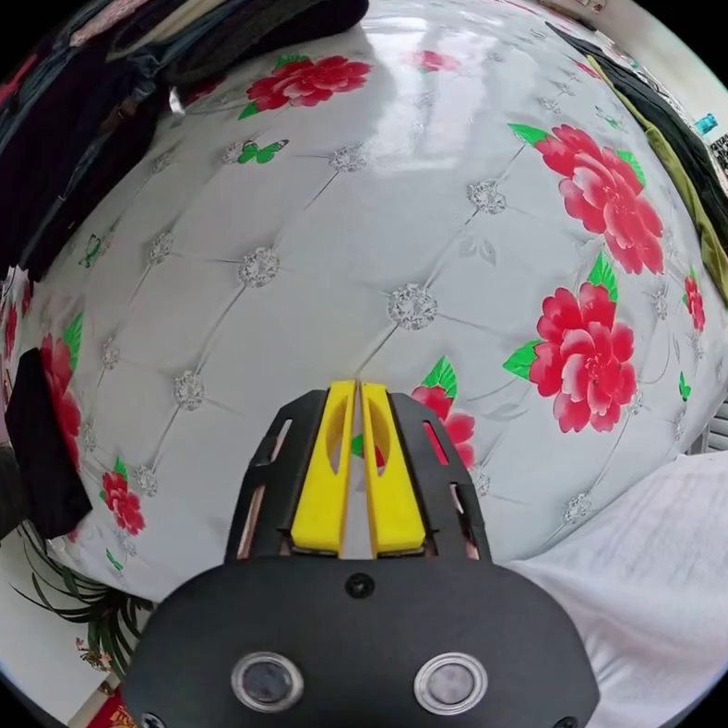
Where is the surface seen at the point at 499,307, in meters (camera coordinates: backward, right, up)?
(-0.160, 0.091, 0.039)

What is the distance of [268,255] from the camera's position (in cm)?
17.0

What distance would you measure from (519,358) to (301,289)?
0.154 metres

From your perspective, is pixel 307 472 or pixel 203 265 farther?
pixel 203 265

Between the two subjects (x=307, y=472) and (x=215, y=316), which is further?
(x=215, y=316)

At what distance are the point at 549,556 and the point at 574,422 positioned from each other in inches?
4.76

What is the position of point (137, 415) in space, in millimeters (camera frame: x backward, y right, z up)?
(-174, -199, -41)

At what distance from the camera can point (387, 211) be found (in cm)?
16.7

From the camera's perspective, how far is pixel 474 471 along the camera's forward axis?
156 millimetres

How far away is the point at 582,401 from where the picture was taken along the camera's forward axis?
15.4cm

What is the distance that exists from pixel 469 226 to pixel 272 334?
0.512 feet

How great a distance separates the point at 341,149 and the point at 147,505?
35.8 cm

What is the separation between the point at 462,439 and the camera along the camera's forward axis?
158mm

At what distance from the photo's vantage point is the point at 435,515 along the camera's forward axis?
63 millimetres

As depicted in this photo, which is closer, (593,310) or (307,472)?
(307,472)

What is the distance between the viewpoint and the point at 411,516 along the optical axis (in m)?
0.063

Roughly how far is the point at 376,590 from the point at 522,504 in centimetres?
16.6

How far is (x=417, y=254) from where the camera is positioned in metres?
0.164

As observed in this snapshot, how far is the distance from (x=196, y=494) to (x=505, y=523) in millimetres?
242

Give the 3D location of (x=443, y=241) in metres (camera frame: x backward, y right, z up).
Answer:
(-0.164, 0.054, 0.085)

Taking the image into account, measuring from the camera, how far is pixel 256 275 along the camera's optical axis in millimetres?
170
